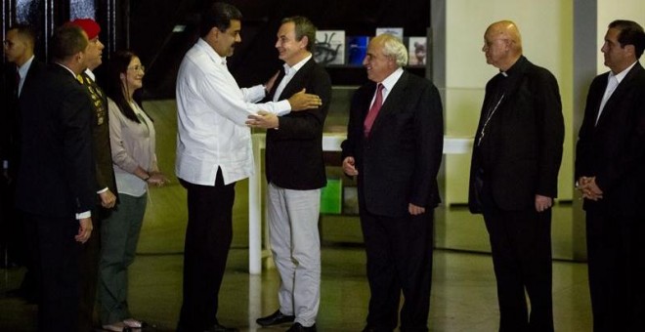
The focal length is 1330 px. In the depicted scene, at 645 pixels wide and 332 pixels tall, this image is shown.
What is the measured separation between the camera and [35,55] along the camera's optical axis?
27.3 ft

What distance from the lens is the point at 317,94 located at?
21.9 ft

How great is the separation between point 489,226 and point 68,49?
2.18 meters

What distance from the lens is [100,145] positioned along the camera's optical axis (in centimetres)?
604

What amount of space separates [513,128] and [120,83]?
202 centimetres

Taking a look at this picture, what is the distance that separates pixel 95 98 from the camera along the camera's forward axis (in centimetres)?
609

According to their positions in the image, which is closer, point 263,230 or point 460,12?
point 263,230

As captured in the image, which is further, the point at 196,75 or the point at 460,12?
the point at 460,12

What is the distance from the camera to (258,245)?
28.7ft

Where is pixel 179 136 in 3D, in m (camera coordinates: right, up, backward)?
(-0.71, 0.15, -6.57)

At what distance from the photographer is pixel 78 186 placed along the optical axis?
5516mm

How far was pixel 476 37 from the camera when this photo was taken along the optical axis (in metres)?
11.9

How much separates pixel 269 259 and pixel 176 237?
6.01 feet

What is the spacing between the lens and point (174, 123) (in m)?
12.2

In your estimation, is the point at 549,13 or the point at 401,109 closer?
the point at 401,109

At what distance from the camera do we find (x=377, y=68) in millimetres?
6516

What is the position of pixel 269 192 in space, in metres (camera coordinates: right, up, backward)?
(-0.28, -0.14, -6.92)

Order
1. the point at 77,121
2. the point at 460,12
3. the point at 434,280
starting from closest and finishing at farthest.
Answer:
the point at 77,121 < the point at 434,280 < the point at 460,12

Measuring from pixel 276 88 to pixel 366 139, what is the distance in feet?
2.12

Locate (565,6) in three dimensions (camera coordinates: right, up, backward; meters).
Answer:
(2.23, 1.47, -12.20)

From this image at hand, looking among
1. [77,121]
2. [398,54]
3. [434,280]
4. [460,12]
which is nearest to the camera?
[77,121]

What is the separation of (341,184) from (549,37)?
11.1ft

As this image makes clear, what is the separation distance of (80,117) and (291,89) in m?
1.47
